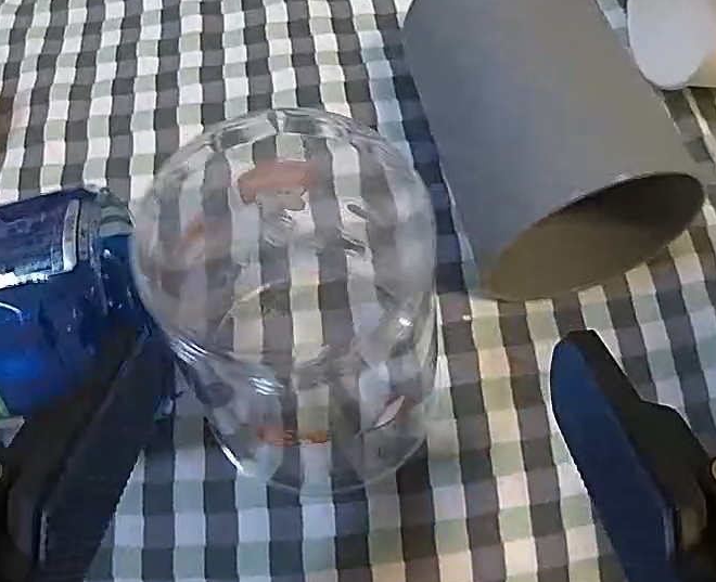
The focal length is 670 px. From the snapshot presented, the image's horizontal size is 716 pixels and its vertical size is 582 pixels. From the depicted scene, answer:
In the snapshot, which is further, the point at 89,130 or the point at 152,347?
the point at 89,130

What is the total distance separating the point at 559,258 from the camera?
0.214m

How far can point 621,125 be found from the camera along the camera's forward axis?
16.0cm

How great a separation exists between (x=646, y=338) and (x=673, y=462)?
0.136 meters

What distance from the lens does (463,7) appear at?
0.186 m

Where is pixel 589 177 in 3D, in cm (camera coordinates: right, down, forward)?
(5.7, -2.6, 15.5)

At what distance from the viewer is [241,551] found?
18.3 cm

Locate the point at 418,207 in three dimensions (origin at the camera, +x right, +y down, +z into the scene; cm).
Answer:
(1.1, -1.5, 11.8)

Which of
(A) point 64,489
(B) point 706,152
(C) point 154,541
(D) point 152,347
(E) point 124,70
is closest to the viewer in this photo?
(A) point 64,489

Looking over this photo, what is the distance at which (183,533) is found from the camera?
0.606ft

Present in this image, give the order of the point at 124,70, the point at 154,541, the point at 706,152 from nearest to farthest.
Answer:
1. the point at 154,541
2. the point at 706,152
3. the point at 124,70

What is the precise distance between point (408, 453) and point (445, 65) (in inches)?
4.44

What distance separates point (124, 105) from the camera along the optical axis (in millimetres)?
248

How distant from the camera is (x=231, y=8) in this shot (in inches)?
10.60

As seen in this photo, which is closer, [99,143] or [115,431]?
[115,431]

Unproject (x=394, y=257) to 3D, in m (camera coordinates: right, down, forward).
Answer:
(0.006, -0.006, 0.114)

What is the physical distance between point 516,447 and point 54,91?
0.733 ft

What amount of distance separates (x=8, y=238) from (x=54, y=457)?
90mm

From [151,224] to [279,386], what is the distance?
0.121 feet

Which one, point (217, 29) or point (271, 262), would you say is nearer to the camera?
point (271, 262)

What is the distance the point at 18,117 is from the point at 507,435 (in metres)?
0.223

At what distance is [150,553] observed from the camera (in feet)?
0.597

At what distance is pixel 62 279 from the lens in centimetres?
14.5
